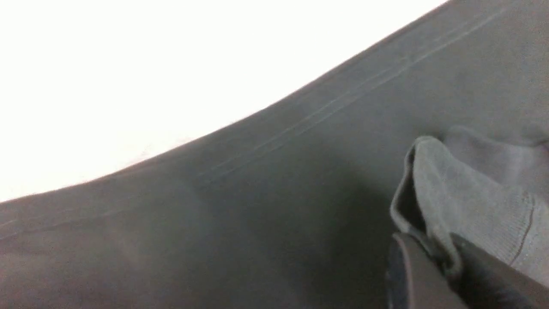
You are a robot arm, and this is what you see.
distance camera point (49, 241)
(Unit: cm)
26.7 centimetres
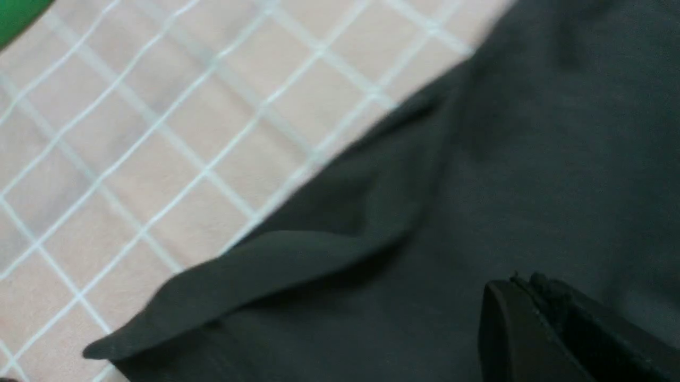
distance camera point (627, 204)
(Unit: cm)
20.3 centimetres
